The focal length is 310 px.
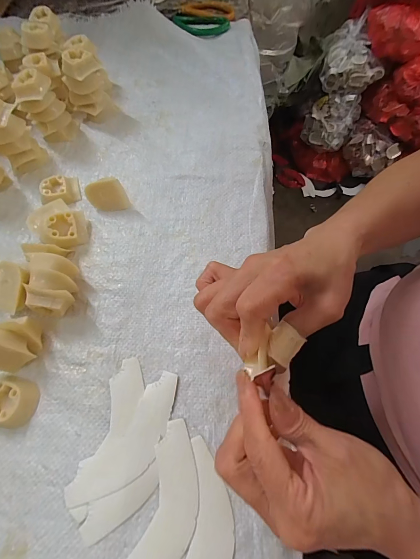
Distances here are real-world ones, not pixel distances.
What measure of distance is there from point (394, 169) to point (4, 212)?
1.424 ft

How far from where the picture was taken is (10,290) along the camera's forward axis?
29.2 centimetres

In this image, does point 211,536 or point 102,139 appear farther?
point 102,139

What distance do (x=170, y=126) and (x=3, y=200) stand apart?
0.759 feet

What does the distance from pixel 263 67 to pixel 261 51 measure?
0.154 feet

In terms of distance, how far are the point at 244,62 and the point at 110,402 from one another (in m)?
0.486

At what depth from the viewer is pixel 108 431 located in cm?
27.6

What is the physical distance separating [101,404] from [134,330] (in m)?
0.068

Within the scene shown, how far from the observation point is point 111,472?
0.264 meters

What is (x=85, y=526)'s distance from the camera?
0.254 metres

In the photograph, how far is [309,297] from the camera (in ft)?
0.665

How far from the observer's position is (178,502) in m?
0.255

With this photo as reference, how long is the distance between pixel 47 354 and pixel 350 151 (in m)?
1.199

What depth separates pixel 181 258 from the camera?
33.4cm

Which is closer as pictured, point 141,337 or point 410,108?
point 141,337

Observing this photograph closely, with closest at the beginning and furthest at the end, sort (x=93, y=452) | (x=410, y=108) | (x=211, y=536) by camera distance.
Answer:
(x=211, y=536) → (x=93, y=452) → (x=410, y=108)

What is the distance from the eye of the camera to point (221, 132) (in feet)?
1.277

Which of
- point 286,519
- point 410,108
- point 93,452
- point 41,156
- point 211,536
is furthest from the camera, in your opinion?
point 410,108

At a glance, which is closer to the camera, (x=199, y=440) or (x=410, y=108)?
(x=199, y=440)

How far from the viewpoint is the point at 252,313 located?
0.583ft

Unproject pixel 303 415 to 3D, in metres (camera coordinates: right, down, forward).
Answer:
(0.057, 0.080, 0.194)

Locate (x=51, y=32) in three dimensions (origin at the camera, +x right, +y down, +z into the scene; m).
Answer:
(-0.220, -0.346, 0.395)

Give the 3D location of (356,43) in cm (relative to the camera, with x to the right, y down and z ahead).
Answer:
(50.8, -82.7, 96.7)
